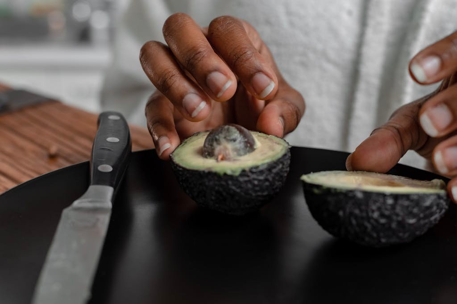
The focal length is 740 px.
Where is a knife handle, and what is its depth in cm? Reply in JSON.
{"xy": [110, 150], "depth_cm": 50.8}
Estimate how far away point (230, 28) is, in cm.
54.8
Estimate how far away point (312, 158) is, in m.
0.545
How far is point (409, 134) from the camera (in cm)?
54.3
